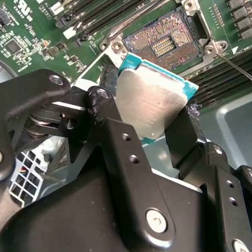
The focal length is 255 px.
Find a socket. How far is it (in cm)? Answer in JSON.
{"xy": [164, 39], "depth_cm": 22.9}
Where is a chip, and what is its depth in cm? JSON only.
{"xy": [151, 97], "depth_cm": 13.7}
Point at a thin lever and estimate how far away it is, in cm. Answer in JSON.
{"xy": [249, 77], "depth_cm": 24.9}
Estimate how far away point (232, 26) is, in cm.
22.4
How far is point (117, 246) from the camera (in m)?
0.060
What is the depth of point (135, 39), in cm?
22.9
